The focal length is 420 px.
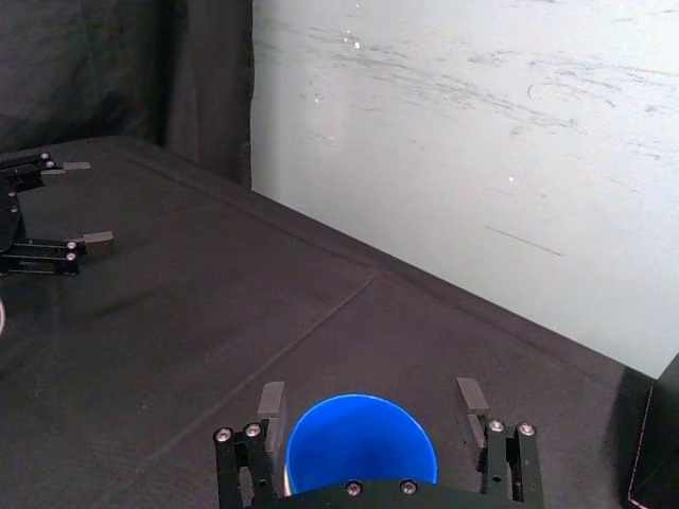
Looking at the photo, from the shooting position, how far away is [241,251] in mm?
477

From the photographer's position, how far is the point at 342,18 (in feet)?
2.318

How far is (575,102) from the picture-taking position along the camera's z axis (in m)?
0.540

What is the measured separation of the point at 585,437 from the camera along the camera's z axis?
12.39 inches

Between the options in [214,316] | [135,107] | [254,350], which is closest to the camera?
[254,350]

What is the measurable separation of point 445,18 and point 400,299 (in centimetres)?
43.7

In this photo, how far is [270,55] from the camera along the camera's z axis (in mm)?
834

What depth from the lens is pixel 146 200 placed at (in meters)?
0.556

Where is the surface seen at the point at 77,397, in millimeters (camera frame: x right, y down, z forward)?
(-194, 99, 302)

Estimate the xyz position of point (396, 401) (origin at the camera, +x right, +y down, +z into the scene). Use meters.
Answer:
(0.041, 0.110, 0.328)

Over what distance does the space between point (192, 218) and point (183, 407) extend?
0.285 m

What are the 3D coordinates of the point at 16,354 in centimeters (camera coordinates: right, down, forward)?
(-26.0, 7.4, 32.8)

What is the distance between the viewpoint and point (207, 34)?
71.9 centimetres

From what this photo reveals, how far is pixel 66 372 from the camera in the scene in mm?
319

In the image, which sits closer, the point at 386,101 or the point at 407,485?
the point at 407,485

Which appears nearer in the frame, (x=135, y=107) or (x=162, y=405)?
(x=162, y=405)

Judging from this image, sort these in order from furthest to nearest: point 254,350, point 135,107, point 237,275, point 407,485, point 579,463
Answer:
point 135,107, point 237,275, point 254,350, point 579,463, point 407,485

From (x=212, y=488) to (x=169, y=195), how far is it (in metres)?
0.422

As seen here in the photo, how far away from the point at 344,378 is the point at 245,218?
280mm

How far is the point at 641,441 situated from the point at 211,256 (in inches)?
16.67

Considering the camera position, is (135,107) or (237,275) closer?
(237,275)

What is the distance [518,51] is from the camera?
0.559 meters

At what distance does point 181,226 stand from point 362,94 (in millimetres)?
410
